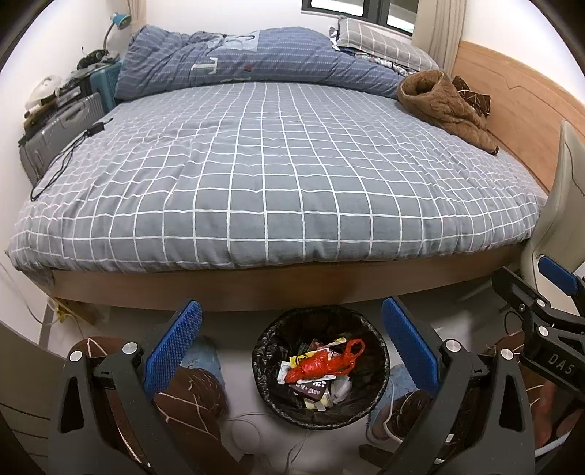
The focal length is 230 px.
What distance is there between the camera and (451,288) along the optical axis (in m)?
0.799

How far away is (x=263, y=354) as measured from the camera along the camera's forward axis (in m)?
0.400

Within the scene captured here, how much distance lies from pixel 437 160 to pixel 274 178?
43.4cm

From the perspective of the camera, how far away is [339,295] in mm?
452

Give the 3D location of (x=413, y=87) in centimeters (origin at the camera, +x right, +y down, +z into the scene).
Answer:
(51.4, -64.0, 67.2)

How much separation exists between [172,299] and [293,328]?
274 mm

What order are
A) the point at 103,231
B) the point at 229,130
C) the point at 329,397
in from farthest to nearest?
1. the point at 329,397
2. the point at 229,130
3. the point at 103,231

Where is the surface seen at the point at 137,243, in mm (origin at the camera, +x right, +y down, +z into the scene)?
(-219, 5, 269)

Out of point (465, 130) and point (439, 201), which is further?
point (465, 130)

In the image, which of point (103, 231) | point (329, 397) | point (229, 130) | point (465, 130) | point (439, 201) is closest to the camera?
point (103, 231)

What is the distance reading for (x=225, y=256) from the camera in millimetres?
287

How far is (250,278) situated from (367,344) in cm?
31.0

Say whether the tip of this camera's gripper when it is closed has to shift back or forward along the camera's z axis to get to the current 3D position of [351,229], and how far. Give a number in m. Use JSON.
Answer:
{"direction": "forward", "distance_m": 0.167}

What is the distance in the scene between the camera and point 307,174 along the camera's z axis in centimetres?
33.5

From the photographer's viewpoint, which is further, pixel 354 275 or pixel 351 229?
pixel 354 275

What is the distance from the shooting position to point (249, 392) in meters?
0.551

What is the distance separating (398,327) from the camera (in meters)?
0.094

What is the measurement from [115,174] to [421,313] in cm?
101.3

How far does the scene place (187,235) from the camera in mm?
276

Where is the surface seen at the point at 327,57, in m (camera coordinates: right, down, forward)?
(0.170, -0.846, 0.779)

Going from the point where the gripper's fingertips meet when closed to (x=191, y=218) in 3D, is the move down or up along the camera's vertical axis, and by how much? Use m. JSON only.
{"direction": "up", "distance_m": 0.064}

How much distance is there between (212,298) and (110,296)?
27.4 centimetres

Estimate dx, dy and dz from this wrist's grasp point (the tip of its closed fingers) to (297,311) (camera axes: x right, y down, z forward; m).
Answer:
(0.016, 0.119, 0.340)

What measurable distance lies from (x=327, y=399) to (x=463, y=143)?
94.3cm

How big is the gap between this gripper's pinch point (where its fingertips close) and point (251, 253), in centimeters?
16.3

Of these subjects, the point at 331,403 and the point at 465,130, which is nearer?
the point at 331,403

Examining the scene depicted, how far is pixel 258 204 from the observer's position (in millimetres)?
294
